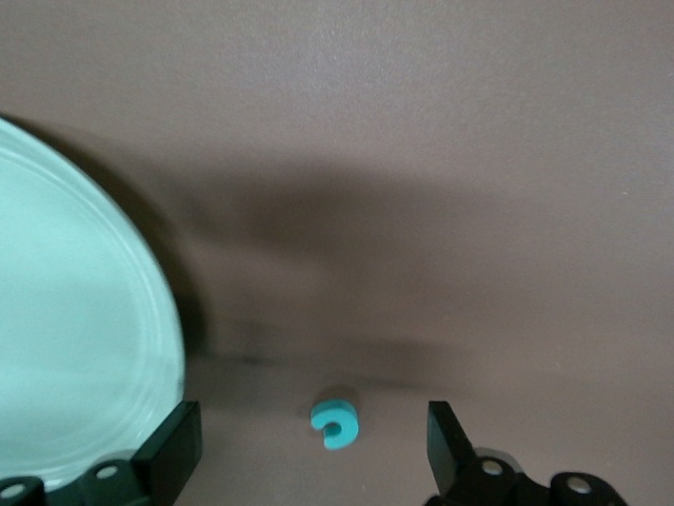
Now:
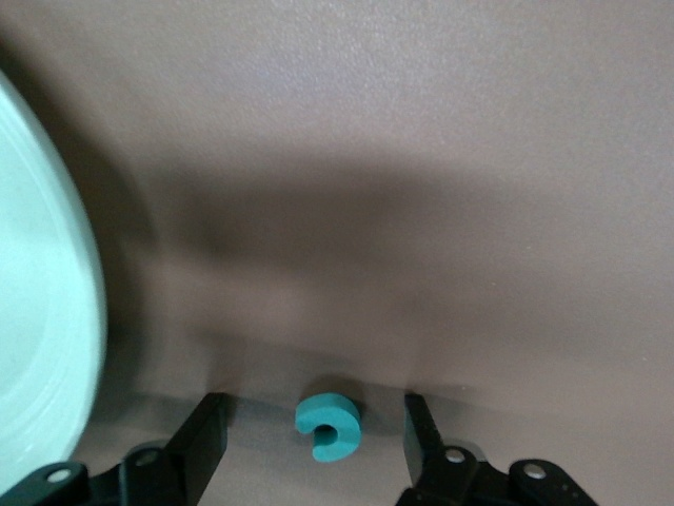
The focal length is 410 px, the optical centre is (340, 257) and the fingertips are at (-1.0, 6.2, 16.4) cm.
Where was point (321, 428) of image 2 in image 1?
[330, 424]
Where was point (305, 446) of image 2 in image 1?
[318, 437]
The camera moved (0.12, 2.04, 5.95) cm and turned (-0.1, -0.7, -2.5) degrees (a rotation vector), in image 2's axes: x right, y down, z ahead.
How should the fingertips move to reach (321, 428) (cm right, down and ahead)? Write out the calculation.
In image 1: (330, 424)
Lens distortion: small
With the camera's turn undone = (330, 424) rotated by (0.1, 0.7, 2.5) degrees = (328, 423)
Shift in x = 328 - 321 = 7 px, too small to triangulate
Depth ~ 15.4 cm
Right of the camera = (x - centre x) * depth / focal length = (321 - 340) * 15.4 / 410 = -0.7 cm
Down from the camera = (y - centre y) * depth / focal length = (428 - 257) * 15.4 / 410 = 6.4 cm
Offset = (right, down, depth) - fingertips = (-0.7, 6.4, 15.4) - (-1.0, 6.2, 16.4) = (0.3, 0.2, -1.0) cm
Would the fingertips close on that exact spot? yes
